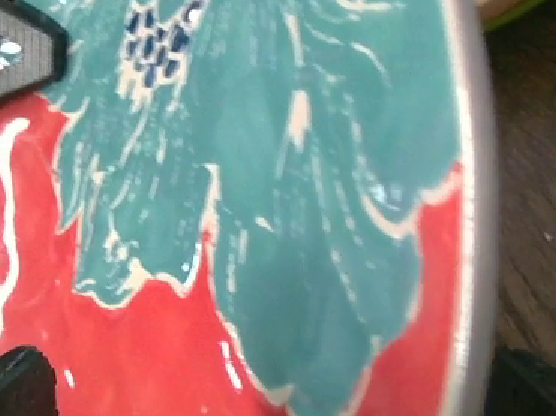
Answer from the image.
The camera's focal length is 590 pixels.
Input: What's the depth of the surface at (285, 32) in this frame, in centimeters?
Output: Close to 10.1 centimeters.
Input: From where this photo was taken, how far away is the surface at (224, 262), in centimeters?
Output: Maybe 11.4 centimeters.
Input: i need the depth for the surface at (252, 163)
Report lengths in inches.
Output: The depth is 4.3 inches.
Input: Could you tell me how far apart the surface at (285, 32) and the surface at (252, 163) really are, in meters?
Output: They're about 0.025 meters apart.
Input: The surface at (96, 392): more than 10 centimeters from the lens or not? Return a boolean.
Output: true
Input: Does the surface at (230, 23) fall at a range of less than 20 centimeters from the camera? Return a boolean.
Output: true
